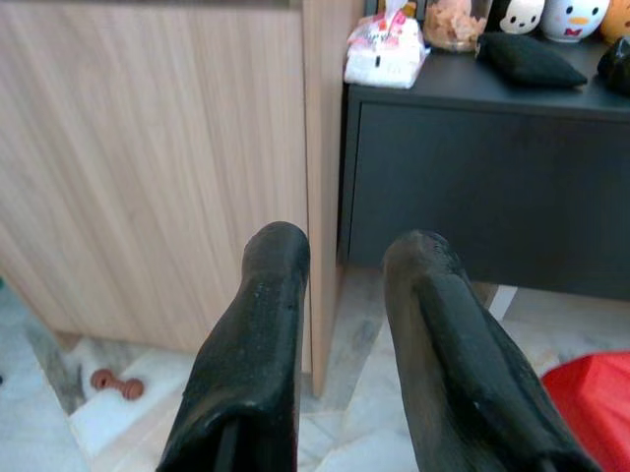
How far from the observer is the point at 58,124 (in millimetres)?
463

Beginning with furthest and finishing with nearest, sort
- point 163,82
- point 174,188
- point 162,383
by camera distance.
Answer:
1. point 162,383
2. point 174,188
3. point 163,82

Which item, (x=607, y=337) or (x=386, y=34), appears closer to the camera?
(x=386, y=34)

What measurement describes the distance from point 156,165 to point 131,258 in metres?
0.201

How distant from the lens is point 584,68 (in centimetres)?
62.6

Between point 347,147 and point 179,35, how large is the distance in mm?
294

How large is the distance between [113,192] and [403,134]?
1.316 ft

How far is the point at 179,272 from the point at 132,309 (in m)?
0.174

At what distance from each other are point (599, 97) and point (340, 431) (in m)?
0.695

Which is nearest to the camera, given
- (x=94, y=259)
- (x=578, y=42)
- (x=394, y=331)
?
(x=394, y=331)

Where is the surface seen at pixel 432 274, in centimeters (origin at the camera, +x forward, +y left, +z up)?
(7.7, -2.2, -0.7)

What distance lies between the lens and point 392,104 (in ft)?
1.800

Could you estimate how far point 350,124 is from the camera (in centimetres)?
57.2

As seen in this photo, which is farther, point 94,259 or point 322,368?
point 322,368

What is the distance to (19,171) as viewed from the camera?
1.737 feet

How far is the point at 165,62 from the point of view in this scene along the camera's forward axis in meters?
0.387

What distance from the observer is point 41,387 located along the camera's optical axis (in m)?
0.830

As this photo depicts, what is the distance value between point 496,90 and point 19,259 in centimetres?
79.6

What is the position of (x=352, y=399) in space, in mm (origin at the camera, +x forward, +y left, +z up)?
(816, -72, -334)

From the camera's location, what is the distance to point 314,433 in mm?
766

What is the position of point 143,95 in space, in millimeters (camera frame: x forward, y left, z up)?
(416, 181, 146)

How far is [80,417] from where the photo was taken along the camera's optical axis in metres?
0.784

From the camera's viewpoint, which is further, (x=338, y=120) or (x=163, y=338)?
(x=163, y=338)
